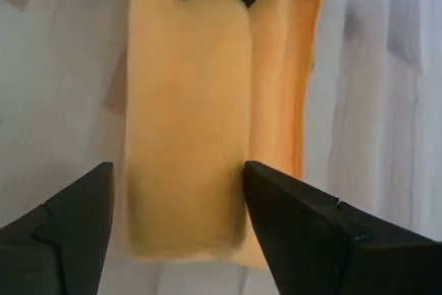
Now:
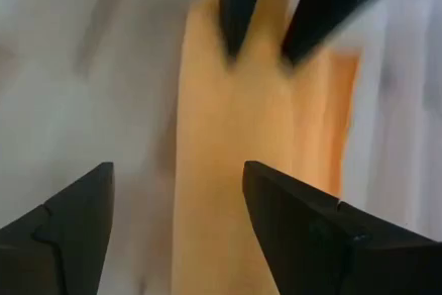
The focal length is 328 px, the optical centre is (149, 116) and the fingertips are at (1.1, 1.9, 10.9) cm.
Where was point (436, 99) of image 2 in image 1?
[400, 45]
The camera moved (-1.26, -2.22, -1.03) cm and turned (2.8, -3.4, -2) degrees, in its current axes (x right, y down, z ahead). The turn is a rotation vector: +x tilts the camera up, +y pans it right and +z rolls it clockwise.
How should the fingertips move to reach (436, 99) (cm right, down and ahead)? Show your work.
Match in image 1: (400, 45)
Lens distortion: small
Corrected for the turn = (400, 45) rotated by (-2.8, 3.4, 2) degrees = (432, 68)
Parallax in y = 68 - 99 = -31 px
Pixels from centre = 68 - 116 = -48 px
Depth = (focal length · move down - pixels from centre · move ahead) / parallax = (328 · (-2.22) - (-48) · (-1.03)) / (-31) = (-728.16 - 49.44) / (-31) = -777.6 / (-31) = 25.1 cm
Right of the camera ≈ 22.3 cm
Down from the camera ≈ -1.3 cm
Offset = (right, down, depth) - fingertips = (22.3, -1.3, 25.1) - (1.1, 1.9, 10.9) = (21.2, -3.2, 14.2) cm
Between the fingers? no
